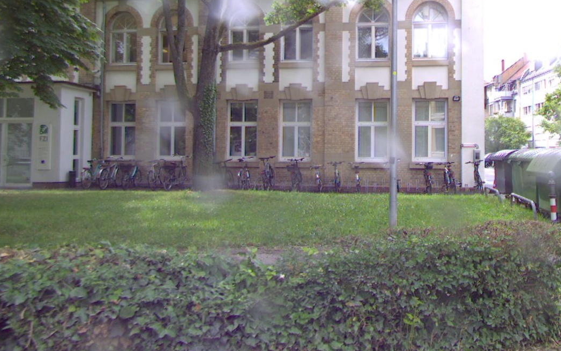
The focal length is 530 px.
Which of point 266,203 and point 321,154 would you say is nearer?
point 266,203

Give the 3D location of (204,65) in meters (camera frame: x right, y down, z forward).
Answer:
(-2.05, -2.92, 14.52)

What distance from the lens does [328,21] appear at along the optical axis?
63.5ft

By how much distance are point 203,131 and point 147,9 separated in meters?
8.77

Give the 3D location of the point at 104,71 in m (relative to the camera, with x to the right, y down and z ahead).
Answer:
(-7.00, -4.04, 21.48)

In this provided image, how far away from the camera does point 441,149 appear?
19080 mm

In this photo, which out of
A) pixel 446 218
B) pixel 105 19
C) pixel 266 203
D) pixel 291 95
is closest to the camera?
pixel 446 218

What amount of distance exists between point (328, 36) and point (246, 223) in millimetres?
12431

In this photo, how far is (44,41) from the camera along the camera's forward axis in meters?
13.4

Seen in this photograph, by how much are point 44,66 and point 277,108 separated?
28.5 feet

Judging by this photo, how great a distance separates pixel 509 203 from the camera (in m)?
10.9

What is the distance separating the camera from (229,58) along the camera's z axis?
2056 cm

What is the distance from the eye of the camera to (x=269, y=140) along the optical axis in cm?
2013

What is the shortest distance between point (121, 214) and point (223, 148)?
10.9 meters

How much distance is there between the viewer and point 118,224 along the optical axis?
8645mm

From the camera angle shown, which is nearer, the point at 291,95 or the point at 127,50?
the point at 291,95

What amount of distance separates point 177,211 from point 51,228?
2109 millimetres

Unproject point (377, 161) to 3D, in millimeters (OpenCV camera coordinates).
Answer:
(3589, -516, 19194)

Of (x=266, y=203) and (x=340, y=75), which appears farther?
(x=340, y=75)

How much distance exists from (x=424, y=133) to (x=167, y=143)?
393 inches

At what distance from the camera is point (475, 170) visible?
18.1 m

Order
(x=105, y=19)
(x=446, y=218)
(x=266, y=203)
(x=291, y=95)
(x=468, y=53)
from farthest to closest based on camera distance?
(x=105, y=19), (x=291, y=95), (x=468, y=53), (x=266, y=203), (x=446, y=218)

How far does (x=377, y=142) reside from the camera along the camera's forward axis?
19929 millimetres
